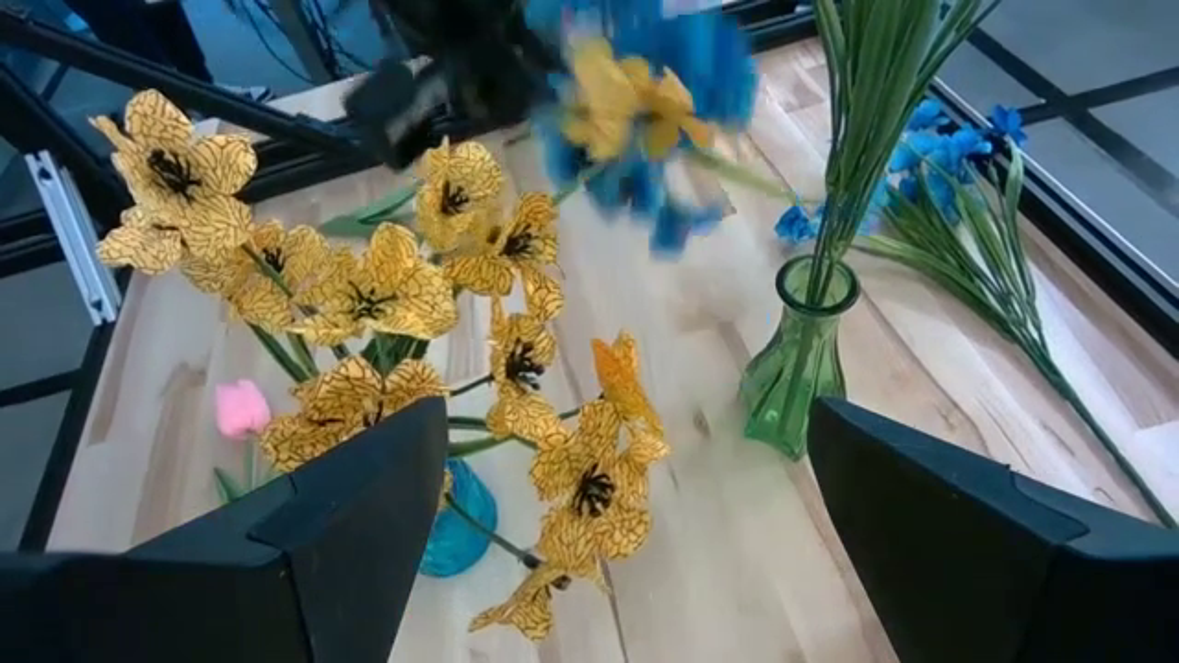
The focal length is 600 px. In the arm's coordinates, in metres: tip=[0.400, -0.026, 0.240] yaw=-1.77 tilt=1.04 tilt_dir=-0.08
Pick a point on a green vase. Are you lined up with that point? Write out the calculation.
Green vase: at (794, 374)
Going straight down, the gripper lands: below the picture
Gap right in the picture: about 0.066 m
Gap up in the picture: about 0.121 m
Picture right, in the arm's axes = (cos(yaw), sin(yaw)) = (cos(-1.77), sin(-1.77)) = (-0.198, -0.980)
Picture up, in the arm's axes = (-sin(yaw), cos(yaw)) = (0.980, -0.198)
Move = gap right * picture right + gap up * picture up = 0.066 * (-0.198, -0.980) + 0.121 * (0.980, -0.198) = (0.106, -0.089) m
Target = tip + move = (0.400, -0.026) + (0.106, -0.089) = (0.506, -0.115) m
Length of the move = sqrt(0.106^2 + (-0.089)^2) = 0.138 m
Lined up (within 0.02 m)? 0.138 >= 0.02, so no
